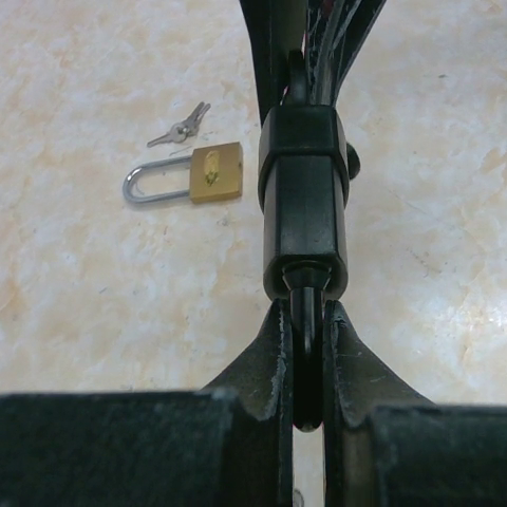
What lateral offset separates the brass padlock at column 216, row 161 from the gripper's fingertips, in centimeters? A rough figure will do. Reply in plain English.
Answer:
For the fingers to line up with the brass padlock at column 216, row 161, the hand should shift 9cm to the left.
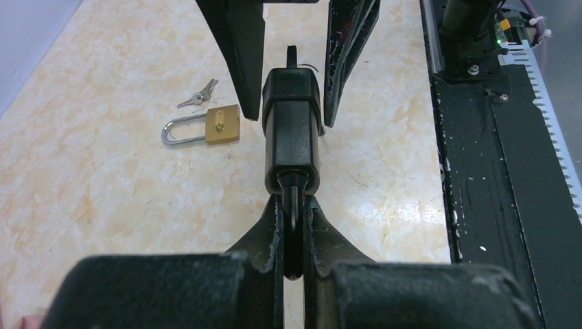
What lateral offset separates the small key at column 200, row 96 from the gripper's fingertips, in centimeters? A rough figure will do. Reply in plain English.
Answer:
For the fingers to line up with the small key at column 200, row 96, the hand should shift 14cm to the left.
